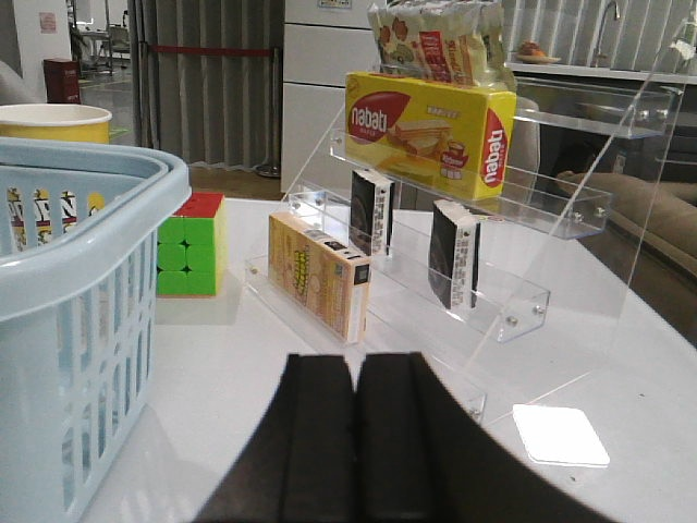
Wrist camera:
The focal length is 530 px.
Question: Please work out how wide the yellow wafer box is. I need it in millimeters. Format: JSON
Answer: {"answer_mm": 92}

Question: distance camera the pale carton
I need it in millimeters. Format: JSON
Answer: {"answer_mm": 517}

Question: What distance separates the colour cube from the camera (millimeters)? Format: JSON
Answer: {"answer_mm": 553}

